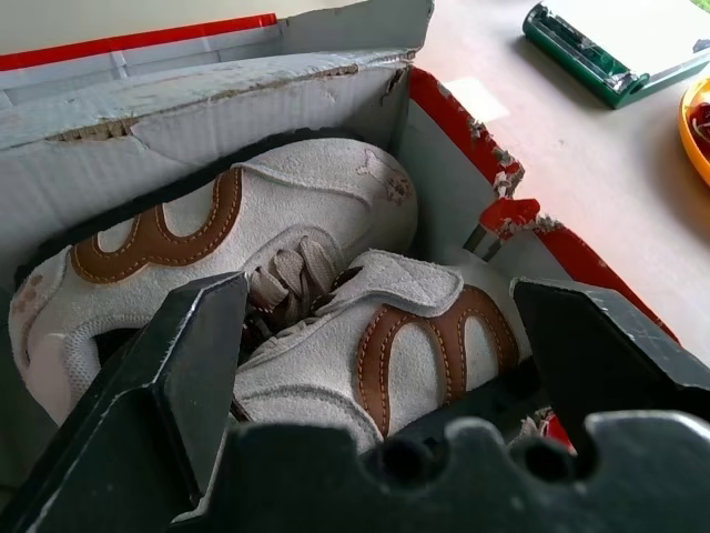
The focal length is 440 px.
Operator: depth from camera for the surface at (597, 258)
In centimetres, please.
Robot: 11.7 cm
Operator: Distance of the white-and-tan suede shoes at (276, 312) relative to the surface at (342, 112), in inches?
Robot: 3.0 in
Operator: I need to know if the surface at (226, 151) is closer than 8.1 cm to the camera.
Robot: no
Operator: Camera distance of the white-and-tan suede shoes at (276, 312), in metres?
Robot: 0.141 m
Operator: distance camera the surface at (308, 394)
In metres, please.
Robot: 0.116 m
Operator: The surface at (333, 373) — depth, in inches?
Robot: 4.7 in
